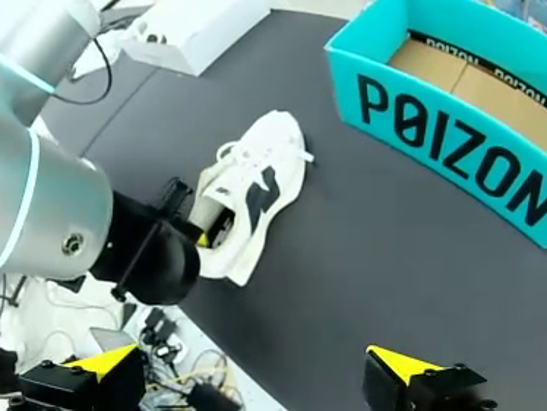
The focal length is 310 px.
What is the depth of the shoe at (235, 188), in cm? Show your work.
Real span ~ 12.1 cm
Opposite edges: (204, 170), (276, 213)
Span in the image = sqrt((276 - 204)**2 + (213 - 170)**2) = 84 px
Depth = focal length * real span / span in the image = 310 * 12.1 / 84 = 44.7 cm
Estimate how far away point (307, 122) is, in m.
0.508
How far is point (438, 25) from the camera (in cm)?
40.3
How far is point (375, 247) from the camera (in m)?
0.404
